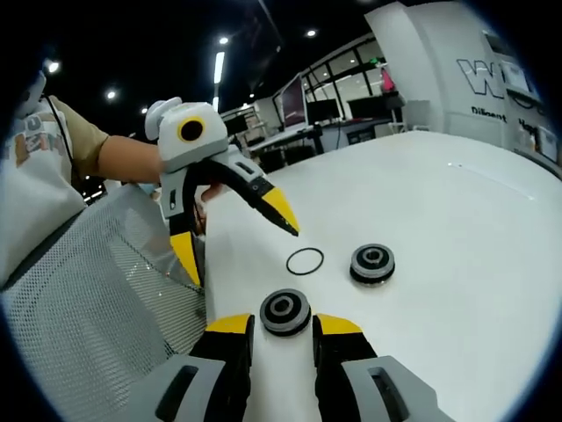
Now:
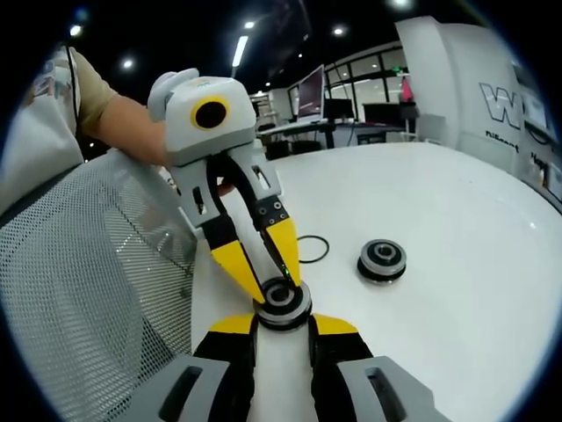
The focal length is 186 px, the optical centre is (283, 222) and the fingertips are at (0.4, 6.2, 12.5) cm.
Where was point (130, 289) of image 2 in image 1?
[147, 314]
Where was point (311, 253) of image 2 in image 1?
[306, 265]
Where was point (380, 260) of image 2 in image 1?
[369, 265]
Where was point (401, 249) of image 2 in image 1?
[389, 250]
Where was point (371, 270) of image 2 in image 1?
[361, 275]
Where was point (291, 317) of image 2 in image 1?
[293, 324]
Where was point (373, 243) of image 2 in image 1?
[362, 249]
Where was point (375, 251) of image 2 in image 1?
[363, 256]
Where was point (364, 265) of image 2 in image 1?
[355, 271]
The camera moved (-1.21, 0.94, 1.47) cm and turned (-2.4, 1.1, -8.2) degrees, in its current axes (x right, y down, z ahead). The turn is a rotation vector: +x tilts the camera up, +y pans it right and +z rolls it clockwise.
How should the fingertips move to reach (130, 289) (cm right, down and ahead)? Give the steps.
Same point in image 1: (147, 314)
Lens distortion: too large to triangulate
Estimated depth ≈ 14.4 cm
Right of the camera ≈ -16.9 cm
Down from the camera ≈ 7.4 cm
Offset = (right, down, depth) - fingertips = (-16.9, 7.4, 14.4) - (0.4, 6.2, 12.5) = (-17.3, 1.2, 1.9) cm
Between the fingers? no
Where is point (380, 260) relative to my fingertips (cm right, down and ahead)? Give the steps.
Same point in image 1: (369, 265)
Lens distortion: too large to triangulate
Estimated depth ≈ 13.1 cm
Right of the camera ≈ 7.7 cm
Down from the camera ≈ 3.0 cm
Offset = (right, down, depth) - fingertips = (7.7, 3.0, 13.1) - (0.4, 6.2, 12.5) = (7.3, -3.2, 0.6) cm
Between the fingers? no
